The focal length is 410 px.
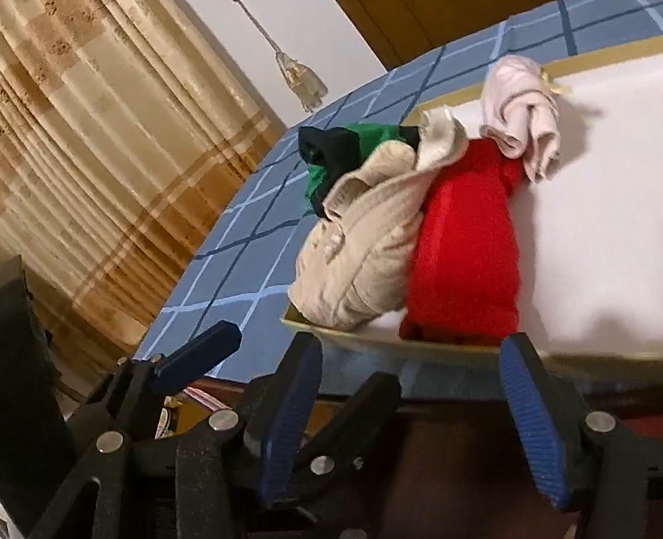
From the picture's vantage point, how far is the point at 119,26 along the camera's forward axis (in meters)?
1.099

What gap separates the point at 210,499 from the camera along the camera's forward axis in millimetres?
61

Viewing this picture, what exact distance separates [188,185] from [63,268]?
1120 millimetres

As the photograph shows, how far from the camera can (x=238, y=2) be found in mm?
1151

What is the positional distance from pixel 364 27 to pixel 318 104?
323mm

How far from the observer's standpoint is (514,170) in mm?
231

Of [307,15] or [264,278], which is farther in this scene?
[307,15]

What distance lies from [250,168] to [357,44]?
56.4cm

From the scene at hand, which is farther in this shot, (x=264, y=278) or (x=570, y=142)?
(x=264, y=278)

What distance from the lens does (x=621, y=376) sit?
12.7 centimetres

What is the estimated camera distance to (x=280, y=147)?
776 millimetres

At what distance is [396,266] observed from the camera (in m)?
0.220

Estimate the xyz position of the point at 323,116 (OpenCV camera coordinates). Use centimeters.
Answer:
(-2.2, -28.5, 72.8)

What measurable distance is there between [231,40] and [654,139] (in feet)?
4.617

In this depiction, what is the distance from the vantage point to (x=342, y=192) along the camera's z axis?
0.222 meters

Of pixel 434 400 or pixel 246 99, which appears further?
pixel 246 99

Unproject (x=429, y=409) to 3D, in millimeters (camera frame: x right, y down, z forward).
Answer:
(48, 73, 198)
